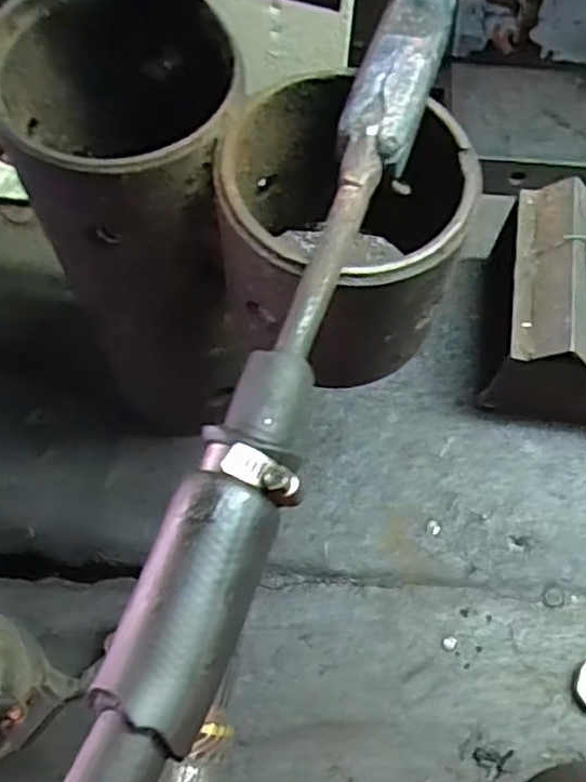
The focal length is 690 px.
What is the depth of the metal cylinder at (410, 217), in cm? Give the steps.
Edge pixels: (348, 71), (348, 388)
Actual size: about 11.7 cm
Size in pixels = 388 - 71 = 317 px
Distance from the camera = focal length * actual size / size in pixels = 690 * 11.7 / 317 = 25.5 cm
